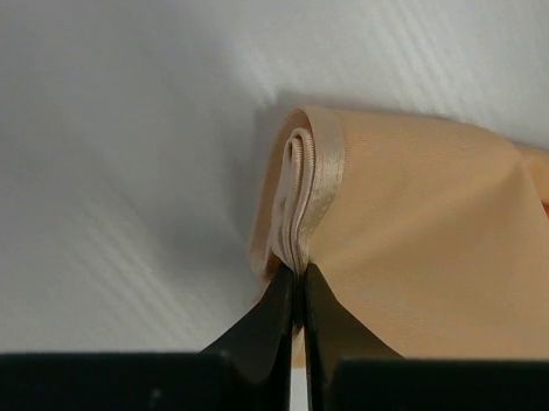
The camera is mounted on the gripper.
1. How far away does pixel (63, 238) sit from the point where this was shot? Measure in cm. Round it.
Looks like 15 cm.
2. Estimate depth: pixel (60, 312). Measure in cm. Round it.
Estimated at 15 cm.
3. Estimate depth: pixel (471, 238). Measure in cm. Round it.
Pixel (471, 238) sits about 16 cm away.
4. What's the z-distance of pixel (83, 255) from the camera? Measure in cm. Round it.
15 cm or so.
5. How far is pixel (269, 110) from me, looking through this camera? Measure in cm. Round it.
Approximately 14 cm.
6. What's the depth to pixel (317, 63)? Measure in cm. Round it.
Roughly 14 cm from the viewpoint.
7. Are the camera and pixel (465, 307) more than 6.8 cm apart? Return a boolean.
True
